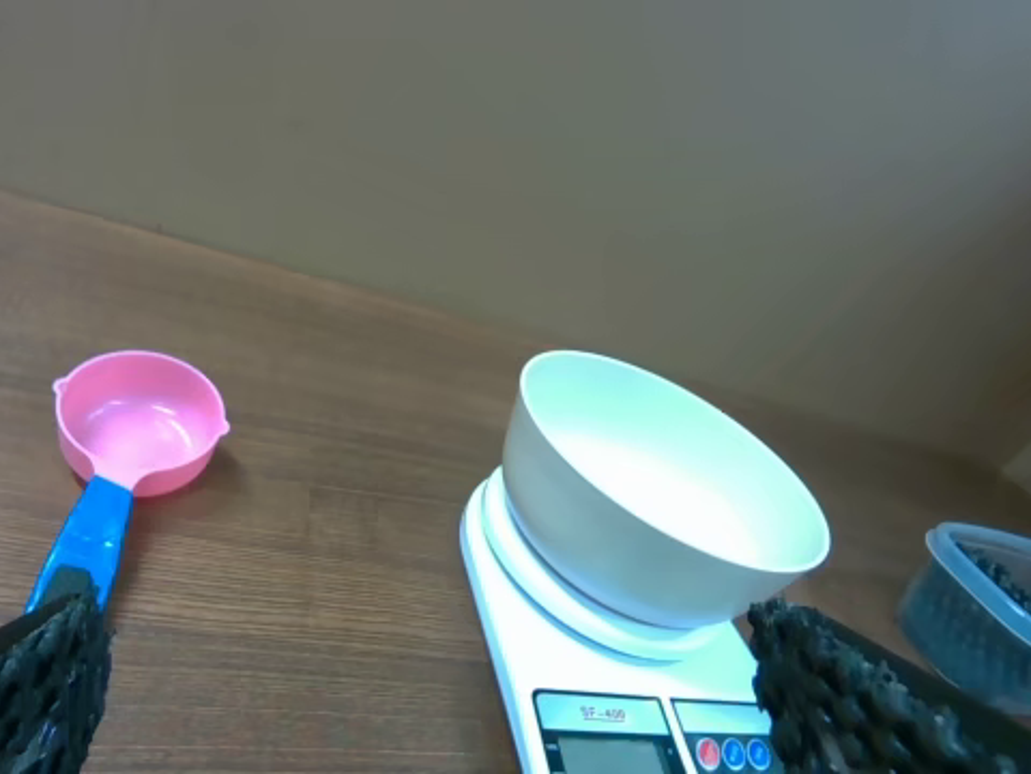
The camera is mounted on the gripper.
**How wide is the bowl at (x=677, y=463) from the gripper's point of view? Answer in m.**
around 0.134 metres

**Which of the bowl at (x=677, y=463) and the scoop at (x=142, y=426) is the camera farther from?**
the bowl

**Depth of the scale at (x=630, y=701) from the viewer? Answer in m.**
around 0.304 metres

